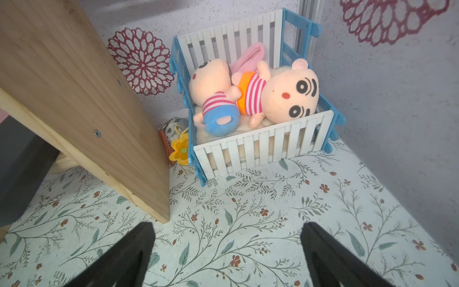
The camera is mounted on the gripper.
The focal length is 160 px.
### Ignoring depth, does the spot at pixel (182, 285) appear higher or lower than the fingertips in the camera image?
Lower

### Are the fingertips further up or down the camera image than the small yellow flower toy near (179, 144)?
Down

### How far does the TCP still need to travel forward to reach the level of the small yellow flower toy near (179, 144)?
About 10.8 inches

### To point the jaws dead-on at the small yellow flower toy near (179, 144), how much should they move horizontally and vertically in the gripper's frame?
Left: 4.6 inches; down: 3.5 inches

